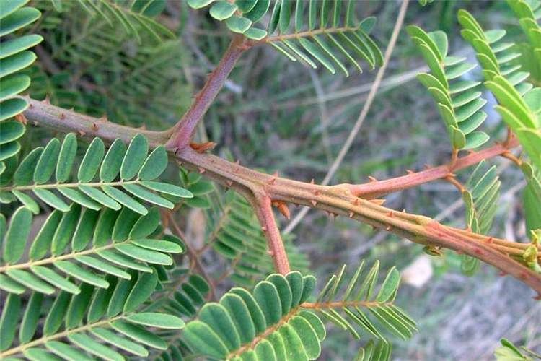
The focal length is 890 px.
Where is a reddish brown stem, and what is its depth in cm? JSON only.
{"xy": [428, 173], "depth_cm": 27.2}
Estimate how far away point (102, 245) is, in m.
0.246
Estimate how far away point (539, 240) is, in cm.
24.9
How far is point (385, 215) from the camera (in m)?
0.255
